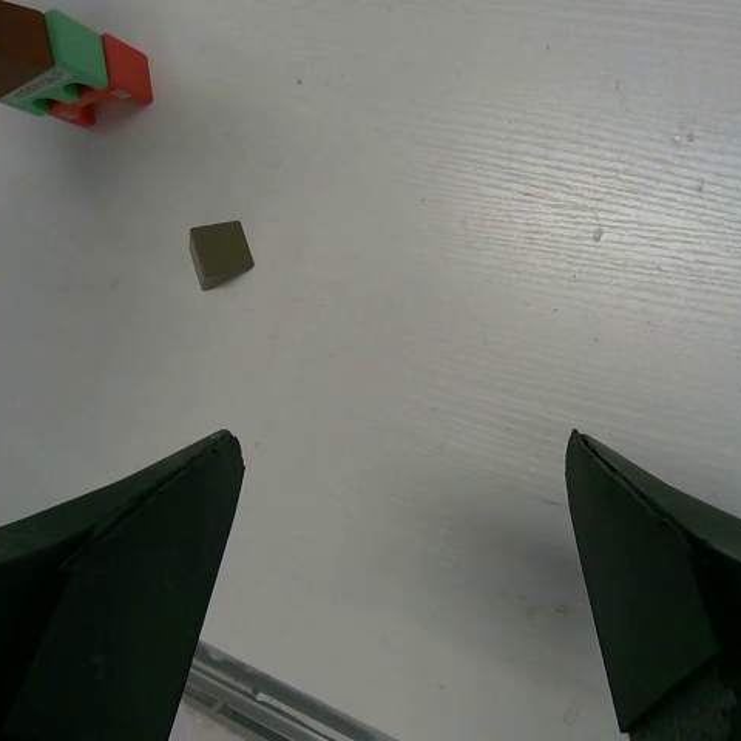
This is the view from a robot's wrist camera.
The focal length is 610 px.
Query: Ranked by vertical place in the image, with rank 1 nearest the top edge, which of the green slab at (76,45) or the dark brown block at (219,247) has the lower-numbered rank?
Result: the green slab
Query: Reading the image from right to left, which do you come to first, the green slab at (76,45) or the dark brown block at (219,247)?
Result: the dark brown block
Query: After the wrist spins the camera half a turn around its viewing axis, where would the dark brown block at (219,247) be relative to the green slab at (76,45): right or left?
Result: left
